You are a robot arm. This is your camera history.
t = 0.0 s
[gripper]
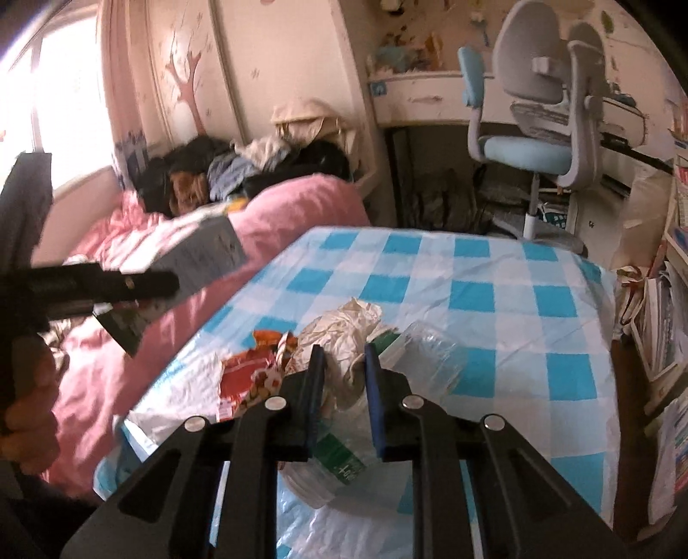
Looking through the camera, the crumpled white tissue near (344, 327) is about 148 millimeters away.
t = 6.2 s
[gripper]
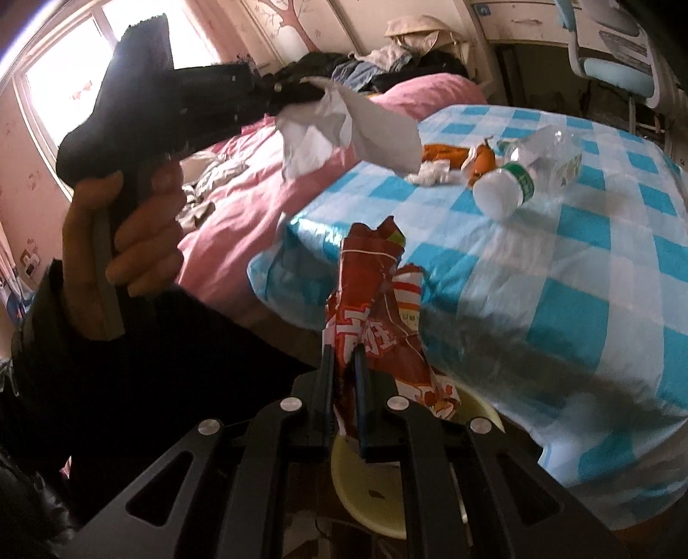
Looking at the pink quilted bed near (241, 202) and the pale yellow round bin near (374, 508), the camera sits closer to the pale yellow round bin.
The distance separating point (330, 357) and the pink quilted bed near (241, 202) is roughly 392 millimeters.
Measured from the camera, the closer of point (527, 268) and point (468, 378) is point (527, 268).
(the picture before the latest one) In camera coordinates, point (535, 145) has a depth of 454 millimeters.
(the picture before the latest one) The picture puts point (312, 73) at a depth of 794 millimeters.
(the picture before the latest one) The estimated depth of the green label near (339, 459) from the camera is 138 millimeters.
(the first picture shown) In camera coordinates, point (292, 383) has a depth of 94 millimeters.
